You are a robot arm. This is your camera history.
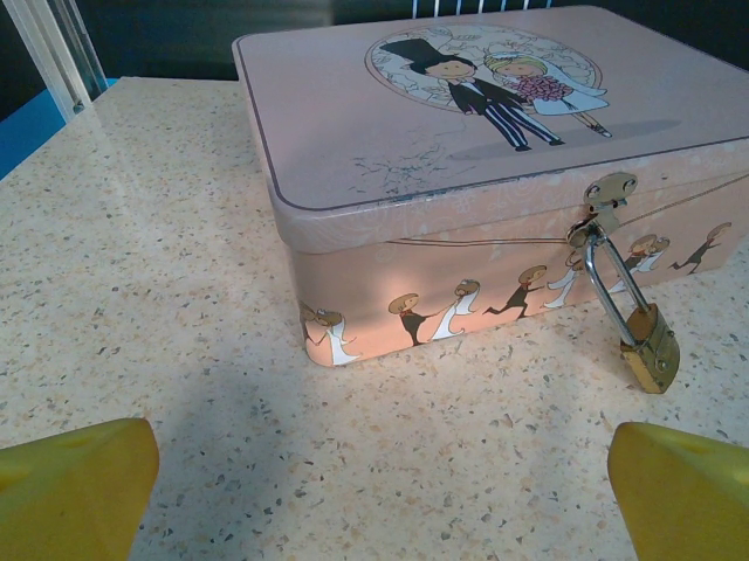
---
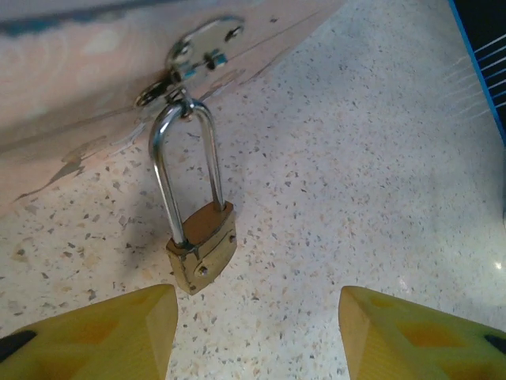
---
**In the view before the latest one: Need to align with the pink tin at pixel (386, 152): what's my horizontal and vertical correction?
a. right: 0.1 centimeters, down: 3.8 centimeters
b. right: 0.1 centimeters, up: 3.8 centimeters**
b. right: 0.1 centimeters, up: 3.8 centimeters

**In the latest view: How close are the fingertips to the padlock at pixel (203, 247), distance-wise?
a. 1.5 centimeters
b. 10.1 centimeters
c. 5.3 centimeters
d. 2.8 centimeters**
d. 2.8 centimeters

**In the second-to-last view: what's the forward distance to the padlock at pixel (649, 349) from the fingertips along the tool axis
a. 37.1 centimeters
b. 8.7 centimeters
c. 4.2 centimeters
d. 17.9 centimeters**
b. 8.7 centimeters

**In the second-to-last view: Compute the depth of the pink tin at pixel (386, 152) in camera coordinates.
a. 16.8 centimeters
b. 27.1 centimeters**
a. 16.8 centimeters

